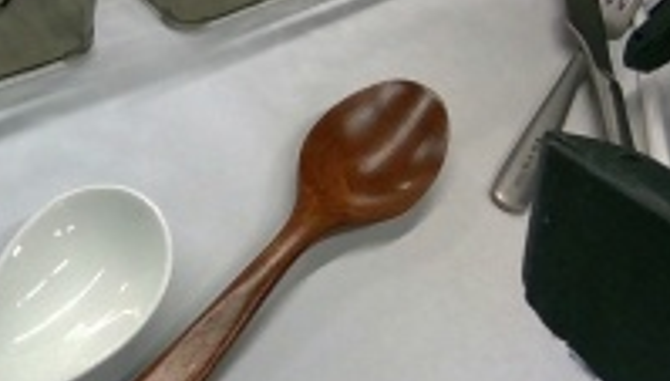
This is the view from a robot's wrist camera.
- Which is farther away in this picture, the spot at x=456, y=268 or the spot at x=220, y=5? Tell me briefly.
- My answer is the spot at x=220, y=5.
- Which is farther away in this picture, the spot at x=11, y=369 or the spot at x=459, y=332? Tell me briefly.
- My answer is the spot at x=459, y=332.
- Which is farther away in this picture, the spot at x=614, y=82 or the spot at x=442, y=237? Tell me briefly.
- My answer is the spot at x=614, y=82.
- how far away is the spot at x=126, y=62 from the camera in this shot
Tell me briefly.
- The camera is 25.5 centimetres from the spot at x=126, y=62.
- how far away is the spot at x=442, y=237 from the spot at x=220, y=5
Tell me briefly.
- Straight line: 12.1 centimetres.
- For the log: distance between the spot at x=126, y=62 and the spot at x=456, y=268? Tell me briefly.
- 13.2 centimetres or so.
